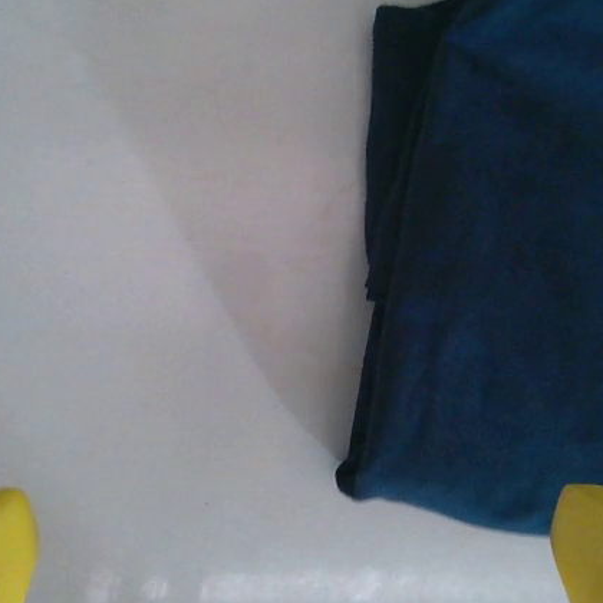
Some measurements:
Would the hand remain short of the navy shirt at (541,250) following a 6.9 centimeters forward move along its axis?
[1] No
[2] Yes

2

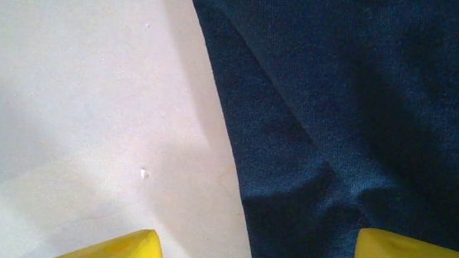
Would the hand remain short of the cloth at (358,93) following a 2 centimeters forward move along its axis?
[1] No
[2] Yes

2

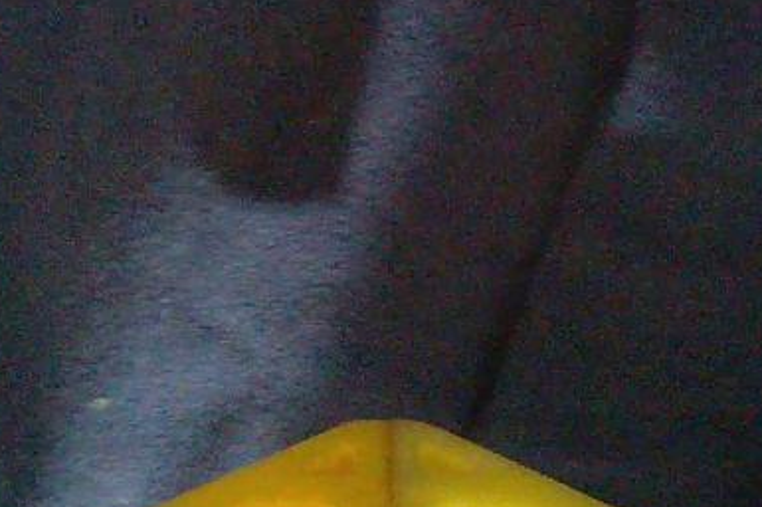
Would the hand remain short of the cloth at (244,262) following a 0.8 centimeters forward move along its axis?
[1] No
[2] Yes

2

